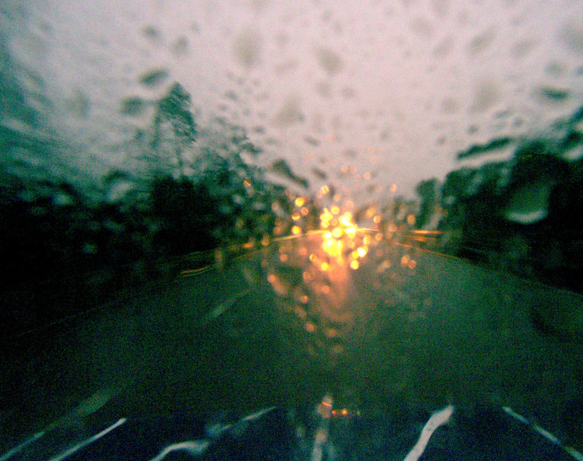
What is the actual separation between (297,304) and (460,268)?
25.9 ft

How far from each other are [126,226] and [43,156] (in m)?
7.74

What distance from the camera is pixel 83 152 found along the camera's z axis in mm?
16957

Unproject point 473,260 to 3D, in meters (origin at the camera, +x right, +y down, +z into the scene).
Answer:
(7.60, 1.28, 13.70)

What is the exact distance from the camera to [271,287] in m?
10.1

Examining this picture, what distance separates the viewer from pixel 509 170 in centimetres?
4772

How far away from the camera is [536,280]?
908cm

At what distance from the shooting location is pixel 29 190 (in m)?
15.7

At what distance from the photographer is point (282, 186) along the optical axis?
3098 inches

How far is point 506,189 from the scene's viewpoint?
47.4 meters

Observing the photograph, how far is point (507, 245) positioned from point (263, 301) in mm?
10524

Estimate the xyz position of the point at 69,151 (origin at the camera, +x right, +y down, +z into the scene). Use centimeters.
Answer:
(-956, -341, 1633)

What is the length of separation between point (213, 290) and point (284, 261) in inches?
309

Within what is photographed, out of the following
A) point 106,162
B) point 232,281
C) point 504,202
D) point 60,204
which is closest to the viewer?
point 232,281

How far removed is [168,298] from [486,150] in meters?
60.6

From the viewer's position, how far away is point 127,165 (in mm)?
29431

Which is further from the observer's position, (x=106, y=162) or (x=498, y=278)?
(x=106, y=162)

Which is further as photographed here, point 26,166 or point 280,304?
point 26,166

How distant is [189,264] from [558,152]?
4106 cm

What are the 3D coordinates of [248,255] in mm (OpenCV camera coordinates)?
(-2886, 1725, 24476)

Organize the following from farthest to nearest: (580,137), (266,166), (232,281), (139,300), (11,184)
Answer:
(266,166)
(580,137)
(11,184)
(232,281)
(139,300)

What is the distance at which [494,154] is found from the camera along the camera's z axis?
45.2 meters

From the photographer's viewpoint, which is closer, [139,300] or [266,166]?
[139,300]
